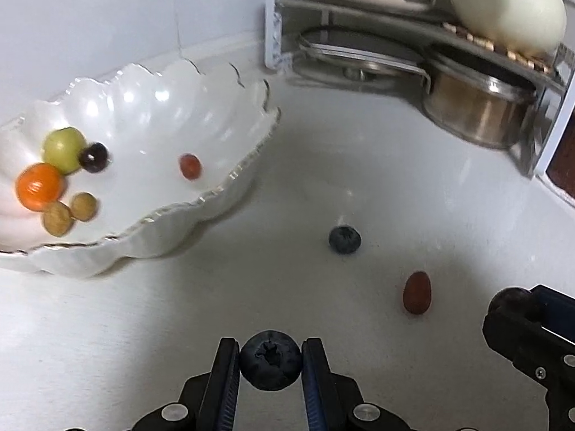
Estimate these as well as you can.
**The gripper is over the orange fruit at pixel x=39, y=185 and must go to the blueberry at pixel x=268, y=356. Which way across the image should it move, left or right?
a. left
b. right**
b. right

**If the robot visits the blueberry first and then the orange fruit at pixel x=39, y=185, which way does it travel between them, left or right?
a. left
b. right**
a. left

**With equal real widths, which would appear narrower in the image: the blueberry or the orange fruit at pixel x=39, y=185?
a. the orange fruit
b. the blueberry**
a. the orange fruit

